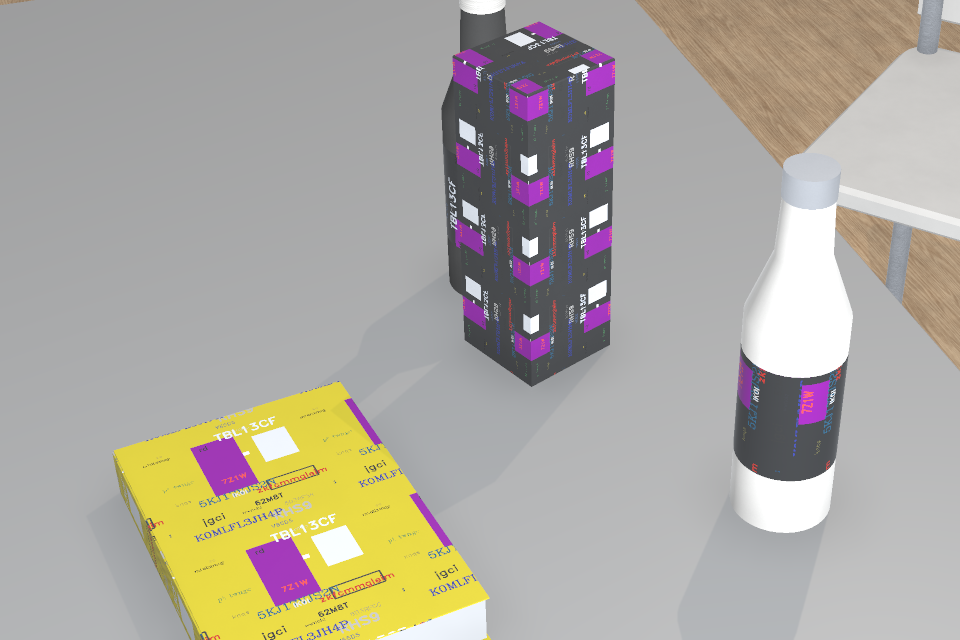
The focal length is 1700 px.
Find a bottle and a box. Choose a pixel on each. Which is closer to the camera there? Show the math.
Bottle: at (793, 360), depth ~ 92.5 cm
Box: at (535, 198), depth ~ 103.7 cm
Depths: 92.5 < 103.7
Closer: bottle
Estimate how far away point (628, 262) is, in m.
1.235
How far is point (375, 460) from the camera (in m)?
1.011
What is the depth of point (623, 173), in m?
1.338
